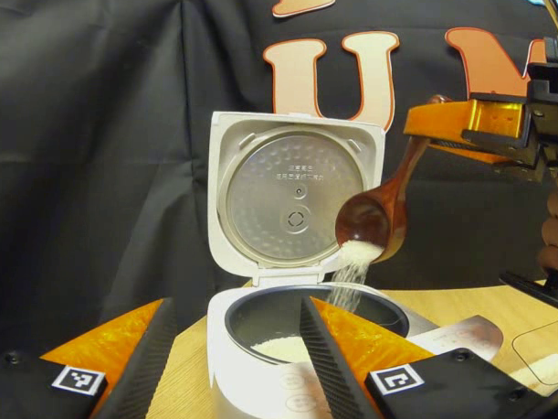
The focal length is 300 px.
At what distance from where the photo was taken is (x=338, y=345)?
10.6 centimetres

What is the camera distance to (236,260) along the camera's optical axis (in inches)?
16.19

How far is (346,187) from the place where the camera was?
416 mm

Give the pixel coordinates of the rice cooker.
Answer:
(281,391)

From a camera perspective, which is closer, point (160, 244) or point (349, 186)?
point (349, 186)

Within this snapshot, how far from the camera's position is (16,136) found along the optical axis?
374mm

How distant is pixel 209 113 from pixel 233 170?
0.512m

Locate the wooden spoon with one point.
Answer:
[377, 212]

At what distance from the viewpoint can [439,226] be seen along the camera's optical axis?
62.9cm

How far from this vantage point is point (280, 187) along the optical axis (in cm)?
39.4

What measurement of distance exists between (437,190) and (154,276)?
28.70 inches

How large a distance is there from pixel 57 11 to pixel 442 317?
4.027 feet

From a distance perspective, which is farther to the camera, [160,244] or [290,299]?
[160,244]

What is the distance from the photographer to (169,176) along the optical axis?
739 mm

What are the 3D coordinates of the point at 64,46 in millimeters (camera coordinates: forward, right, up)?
(423, -474, 407)

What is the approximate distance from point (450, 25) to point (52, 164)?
0.976 meters

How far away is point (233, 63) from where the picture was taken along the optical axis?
0.760 metres

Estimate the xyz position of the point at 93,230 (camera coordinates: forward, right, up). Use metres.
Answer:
(0.567, -0.416, -0.066)

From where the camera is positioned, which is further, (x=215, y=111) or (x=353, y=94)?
(x=215, y=111)
